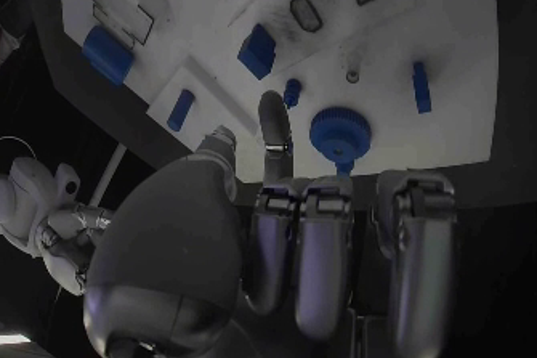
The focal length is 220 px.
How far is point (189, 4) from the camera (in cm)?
15.6
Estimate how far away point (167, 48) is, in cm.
20.7
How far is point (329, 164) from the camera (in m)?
0.257
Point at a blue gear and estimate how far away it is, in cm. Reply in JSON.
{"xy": [342, 135], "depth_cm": 18.3}
